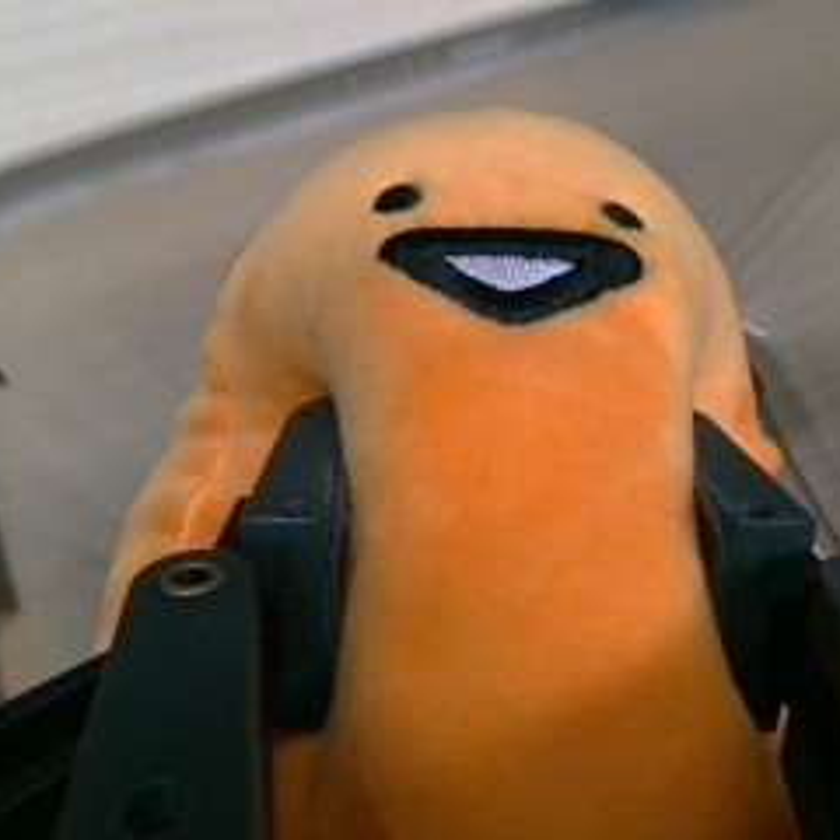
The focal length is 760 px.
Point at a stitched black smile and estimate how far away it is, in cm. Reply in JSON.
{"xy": [516, 274], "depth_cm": 9.1}
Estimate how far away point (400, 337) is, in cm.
8.7
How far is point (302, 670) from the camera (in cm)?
7.6
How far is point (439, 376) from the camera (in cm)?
8.4
